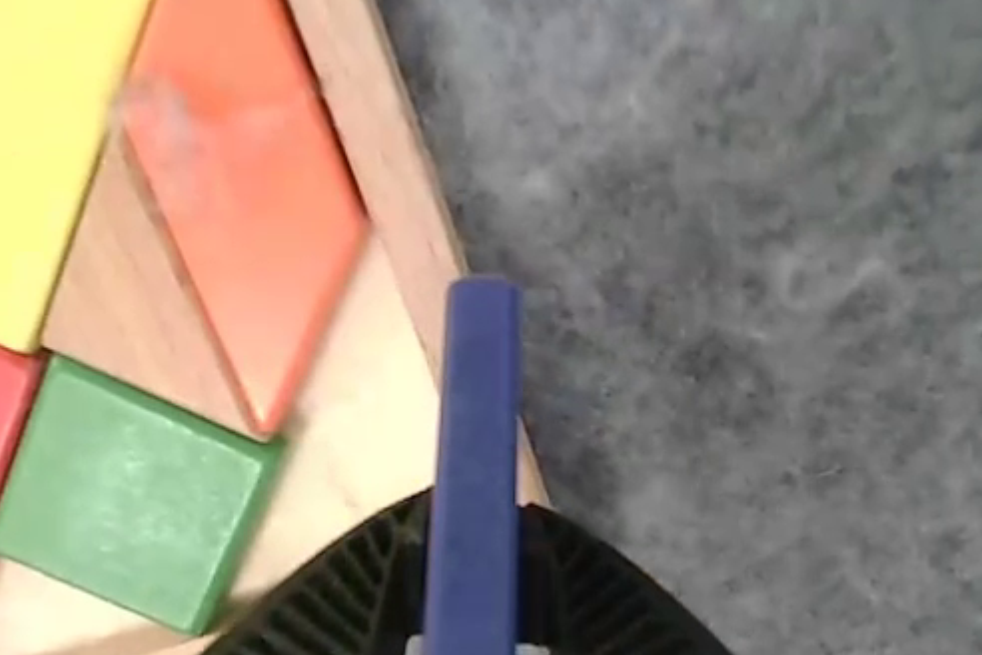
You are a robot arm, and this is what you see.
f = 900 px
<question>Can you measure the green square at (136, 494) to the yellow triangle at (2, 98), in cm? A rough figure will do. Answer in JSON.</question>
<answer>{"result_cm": 6}</answer>
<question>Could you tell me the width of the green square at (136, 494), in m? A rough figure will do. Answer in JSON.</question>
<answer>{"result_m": 0.04}</answer>
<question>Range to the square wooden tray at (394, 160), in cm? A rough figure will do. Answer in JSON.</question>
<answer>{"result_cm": 13}</answer>
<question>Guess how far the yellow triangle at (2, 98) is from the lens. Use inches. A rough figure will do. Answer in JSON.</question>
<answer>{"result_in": 5}</answer>
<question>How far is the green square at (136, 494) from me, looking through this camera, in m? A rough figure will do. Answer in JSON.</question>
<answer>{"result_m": 0.14}</answer>
